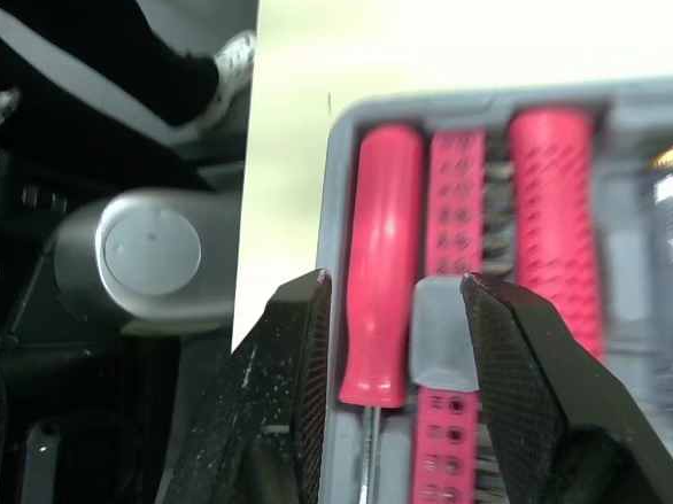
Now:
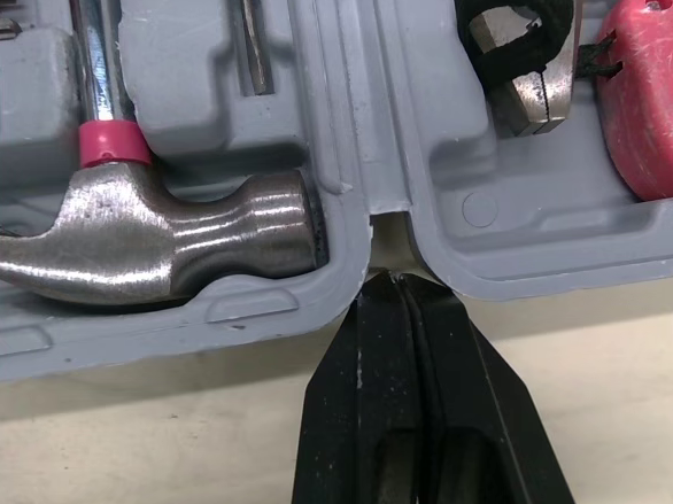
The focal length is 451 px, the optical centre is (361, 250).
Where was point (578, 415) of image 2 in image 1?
out of view
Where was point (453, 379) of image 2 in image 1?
on the gripper
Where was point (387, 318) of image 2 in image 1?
on the gripper
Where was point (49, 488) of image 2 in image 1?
out of view
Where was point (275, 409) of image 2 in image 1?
out of view
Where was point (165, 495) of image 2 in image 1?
out of view
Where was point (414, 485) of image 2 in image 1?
on the gripper
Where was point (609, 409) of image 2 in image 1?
out of view
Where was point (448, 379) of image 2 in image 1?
on the gripper
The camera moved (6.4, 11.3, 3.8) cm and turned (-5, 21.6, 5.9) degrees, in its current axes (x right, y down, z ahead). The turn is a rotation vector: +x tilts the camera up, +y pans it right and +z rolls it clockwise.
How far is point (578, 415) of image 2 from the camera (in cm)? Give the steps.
Match in image 1: out of view, so can't triangulate
Estimated depth ≈ 10.4 cm
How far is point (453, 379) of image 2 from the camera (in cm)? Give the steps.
Match in image 1: it moves with the camera, so can't triangulate
Estimated depth ≈ 6.4 cm
